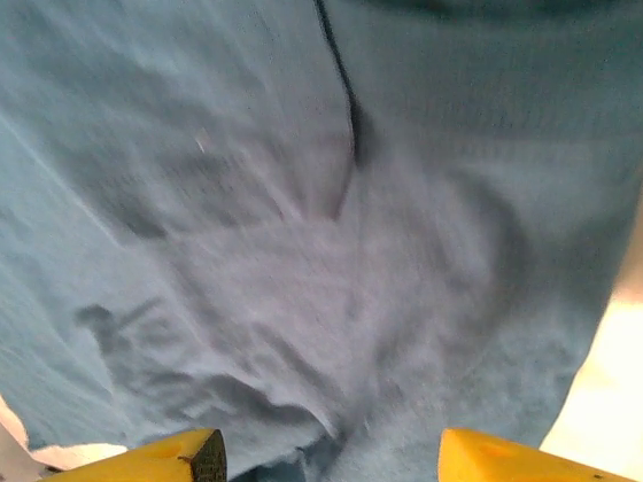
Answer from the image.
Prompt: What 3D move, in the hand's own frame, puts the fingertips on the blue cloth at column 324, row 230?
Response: 2 millimeters to the left / 28 millimeters up / 58 millimeters forward

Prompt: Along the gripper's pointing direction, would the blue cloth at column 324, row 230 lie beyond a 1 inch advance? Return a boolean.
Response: true

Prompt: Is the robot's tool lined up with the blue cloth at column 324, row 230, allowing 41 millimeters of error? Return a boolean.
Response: true

